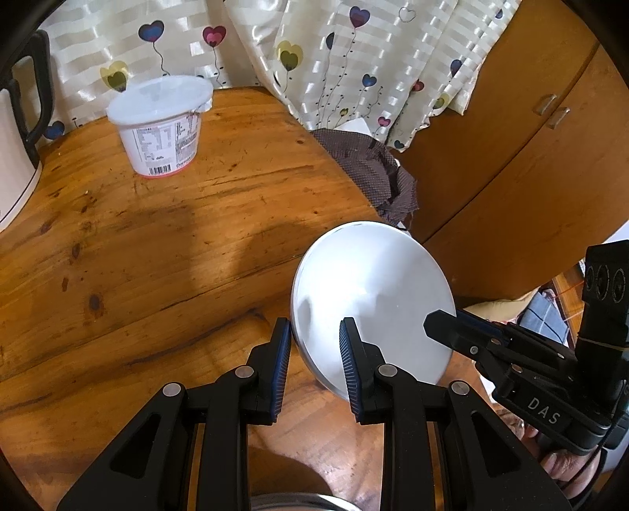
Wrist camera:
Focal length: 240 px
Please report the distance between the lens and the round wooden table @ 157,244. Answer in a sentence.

The round wooden table @ 157,244 sits about 19 cm away.

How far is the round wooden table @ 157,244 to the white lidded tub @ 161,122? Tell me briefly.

~11 cm

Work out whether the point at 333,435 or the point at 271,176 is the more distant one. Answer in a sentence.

The point at 271,176 is further away.

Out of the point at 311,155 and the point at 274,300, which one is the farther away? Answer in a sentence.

The point at 311,155 is further.

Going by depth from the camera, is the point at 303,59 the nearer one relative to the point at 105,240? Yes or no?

no

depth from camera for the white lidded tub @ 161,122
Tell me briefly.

16 cm or so.

